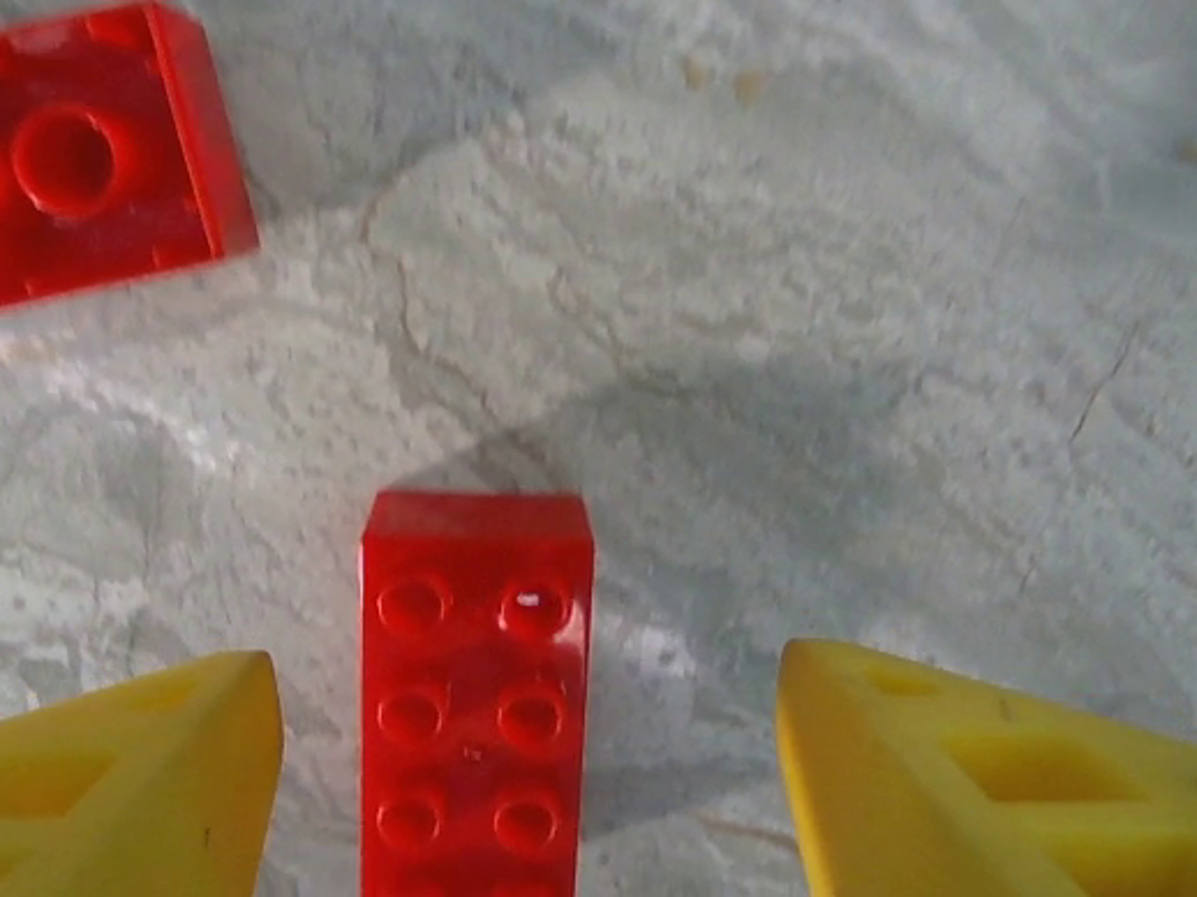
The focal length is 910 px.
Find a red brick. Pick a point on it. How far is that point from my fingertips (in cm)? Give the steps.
Where the fingertips would meet: at (530, 689), depth ~ 9.3 cm
Red brick: at (472, 694), depth ~ 12.0 cm
Ahead = object depth - fingertip depth = 12.0 - 9.3 = 2.7 cm
Right of the fingertips ~ -0.7 cm
Down from the fingertips ~ 1.1 cm
Straight-line distance = sqrt(ahead**2 + right**2 + down**2) = sqrt(2.7**2 + (-0.7)**2 + 1.1**2) = 3.0 cm
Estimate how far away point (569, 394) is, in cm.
13.6
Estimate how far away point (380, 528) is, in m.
0.12
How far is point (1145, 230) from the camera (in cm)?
13.4
